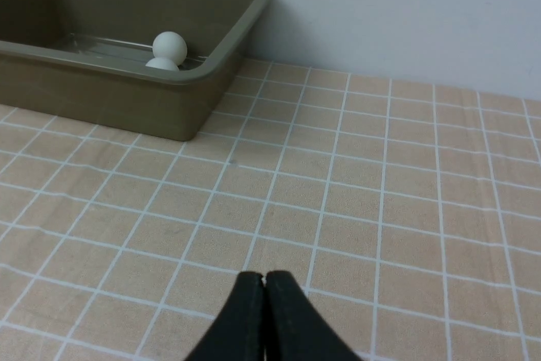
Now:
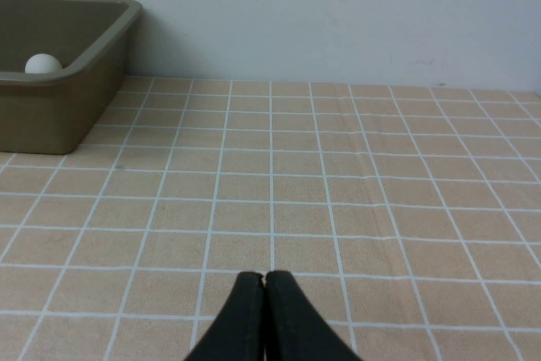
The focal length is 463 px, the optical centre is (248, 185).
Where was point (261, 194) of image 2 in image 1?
[370, 212]
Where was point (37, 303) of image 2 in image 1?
[155, 294]
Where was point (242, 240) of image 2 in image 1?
[347, 262]
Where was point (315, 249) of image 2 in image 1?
[421, 285]
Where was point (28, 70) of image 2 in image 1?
[156, 48]
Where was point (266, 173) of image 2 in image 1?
[378, 188]
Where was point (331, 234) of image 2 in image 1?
[441, 271]
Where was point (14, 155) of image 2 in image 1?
[139, 136]
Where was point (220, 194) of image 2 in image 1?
[328, 206]
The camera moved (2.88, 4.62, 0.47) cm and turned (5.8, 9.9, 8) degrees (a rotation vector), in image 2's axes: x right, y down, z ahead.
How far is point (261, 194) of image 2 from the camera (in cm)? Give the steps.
Same point in image 1: (370, 212)
Lens distortion: small
Without the rotation = (370, 212) rotated by (-5.8, -9.9, -8) degrees = (294, 246)
Shift in y = 246 - 194 = 52 px
Pixels from centre = 246 - 185 = 61 px
Depth = (focal length × move down - pixels from centre × move ahead) / shift = (463 × 4.62 - 61 × 0.47) / 52 = (2139.06 - 28.67) / 52 = 2110.39 / 52 = 40.6 cm
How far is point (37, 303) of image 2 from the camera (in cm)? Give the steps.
Same point in image 1: (155, 294)
Lens distortion: small
Without the rotation = (155, 294) rotated by (-5.8, -9.9, -8) degrees = (85, 371)
Shift in y = 371 - 303 = 68 px
Pixels from centre = 371 - 185 = 186 px
Depth = (focal length × move down - pixels from centre × move ahead) / shift = (463 × 4.62 - 186 × 0.47) / 68 = (2139.06 - 87.42) / 68 = 2051.64 / 68 = 30.2 cm
